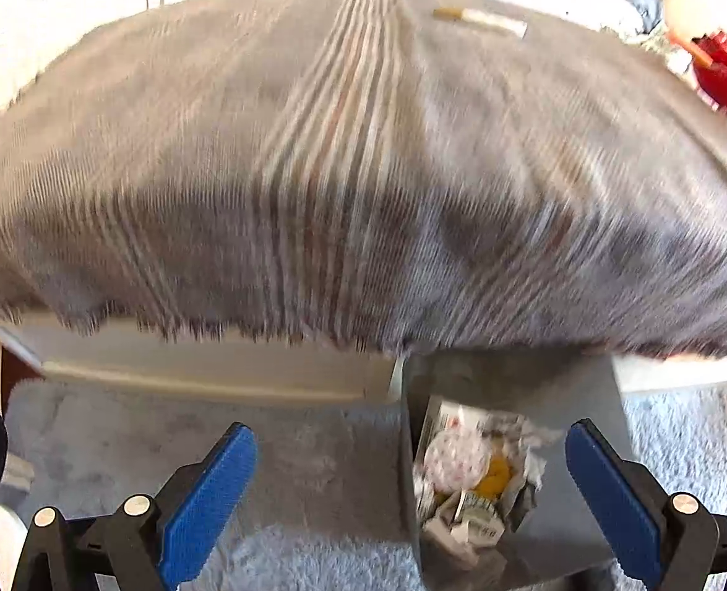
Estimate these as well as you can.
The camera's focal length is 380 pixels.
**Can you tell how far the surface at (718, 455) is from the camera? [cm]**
Roughly 42.0 cm from the viewpoint.

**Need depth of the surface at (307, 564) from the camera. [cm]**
It's 37.6 cm away.

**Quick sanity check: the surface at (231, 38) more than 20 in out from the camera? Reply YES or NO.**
NO

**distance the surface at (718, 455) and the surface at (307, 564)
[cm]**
Around 72.4 cm, point to point.

